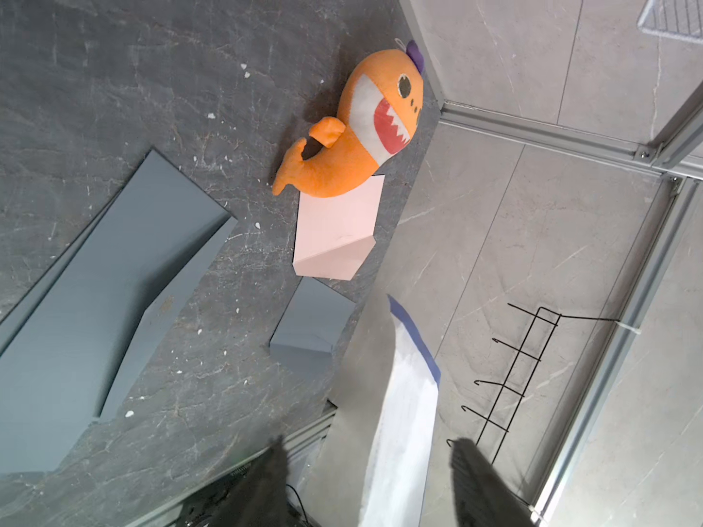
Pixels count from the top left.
Input: How far are the fingers' ends from the orange shark plush near 373,128, in inches?
Output: 14.5
